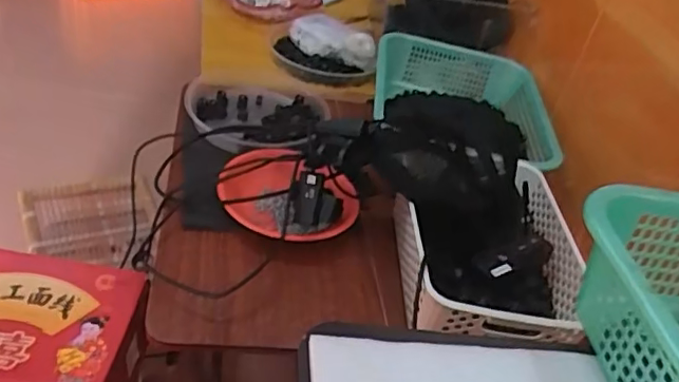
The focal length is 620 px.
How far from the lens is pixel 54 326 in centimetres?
74.3

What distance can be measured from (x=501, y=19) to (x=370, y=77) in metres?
0.337

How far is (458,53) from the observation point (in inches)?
49.17

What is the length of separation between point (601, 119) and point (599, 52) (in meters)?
0.123

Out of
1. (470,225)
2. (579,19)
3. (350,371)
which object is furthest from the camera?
(579,19)

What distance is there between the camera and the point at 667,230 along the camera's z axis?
518mm

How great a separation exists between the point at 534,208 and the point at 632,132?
15.18 inches

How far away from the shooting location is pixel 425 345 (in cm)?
45.3

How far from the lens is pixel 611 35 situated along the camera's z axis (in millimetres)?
1090

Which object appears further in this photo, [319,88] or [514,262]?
[319,88]

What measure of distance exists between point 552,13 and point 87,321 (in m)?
0.965

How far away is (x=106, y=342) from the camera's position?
0.740 m

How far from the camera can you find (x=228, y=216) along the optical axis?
81.8cm

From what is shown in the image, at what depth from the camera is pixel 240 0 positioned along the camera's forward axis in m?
1.315

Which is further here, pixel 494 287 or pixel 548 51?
pixel 548 51

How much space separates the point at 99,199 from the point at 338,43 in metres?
0.550

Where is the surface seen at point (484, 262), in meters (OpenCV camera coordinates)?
(0.174, 0.086, 0.758)

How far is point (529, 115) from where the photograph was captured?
1218 mm

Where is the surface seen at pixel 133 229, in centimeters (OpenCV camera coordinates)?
(-36.6, 6.9, 108.5)

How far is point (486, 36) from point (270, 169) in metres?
0.734

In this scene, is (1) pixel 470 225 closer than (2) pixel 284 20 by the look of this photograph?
Yes

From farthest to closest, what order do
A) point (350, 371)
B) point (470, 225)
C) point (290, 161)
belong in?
1. point (290, 161)
2. point (470, 225)
3. point (350, 371)

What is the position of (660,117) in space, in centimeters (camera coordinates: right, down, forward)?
(55.1, -12.6, 109.7)
